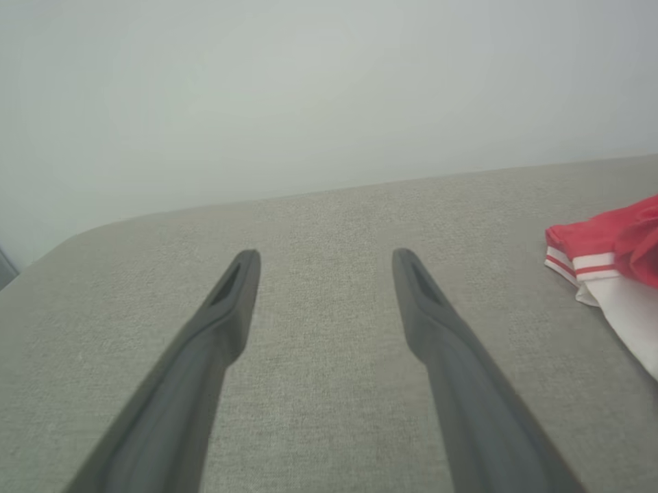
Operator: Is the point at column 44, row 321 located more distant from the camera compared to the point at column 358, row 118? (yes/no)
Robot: no
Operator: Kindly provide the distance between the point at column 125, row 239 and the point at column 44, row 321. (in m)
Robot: 0.136 m
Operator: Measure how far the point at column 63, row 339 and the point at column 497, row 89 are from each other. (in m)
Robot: 0.645 m
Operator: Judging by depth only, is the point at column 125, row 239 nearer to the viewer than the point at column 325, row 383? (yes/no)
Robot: no
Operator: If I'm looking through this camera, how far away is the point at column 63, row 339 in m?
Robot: 0.272 m
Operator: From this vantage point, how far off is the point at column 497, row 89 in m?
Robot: 0.523 m
